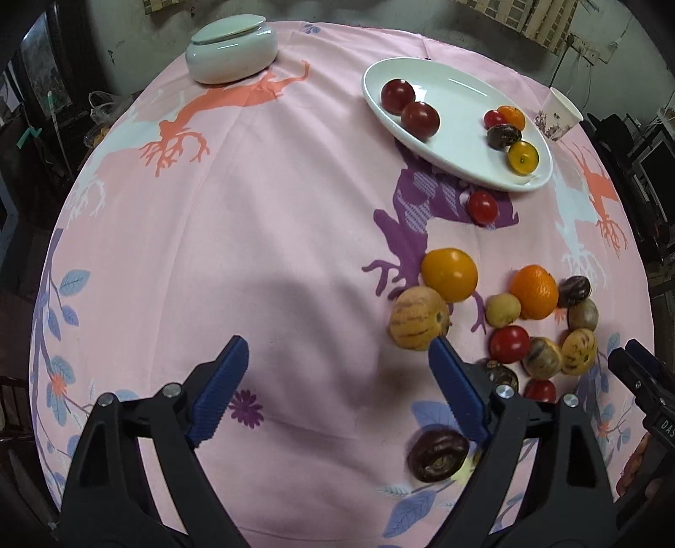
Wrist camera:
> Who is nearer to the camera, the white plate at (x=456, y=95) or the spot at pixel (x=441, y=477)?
The nearer one is the spot at pixel (x=441, y=477).
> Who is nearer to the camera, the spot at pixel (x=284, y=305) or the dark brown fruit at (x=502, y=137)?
The nearer one is the spot at pixel (x=284, y=305).
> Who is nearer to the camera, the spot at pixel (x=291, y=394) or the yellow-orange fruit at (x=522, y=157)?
The nearer one is the spot at pixel (x=291, y=394).
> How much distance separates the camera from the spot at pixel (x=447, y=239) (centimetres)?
20 centimetres or so.
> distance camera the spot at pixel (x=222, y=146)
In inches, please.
9 inches or so.
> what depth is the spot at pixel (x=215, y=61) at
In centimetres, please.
The spot at pixel (x=215, y=61) sits about 23 centimetres away.
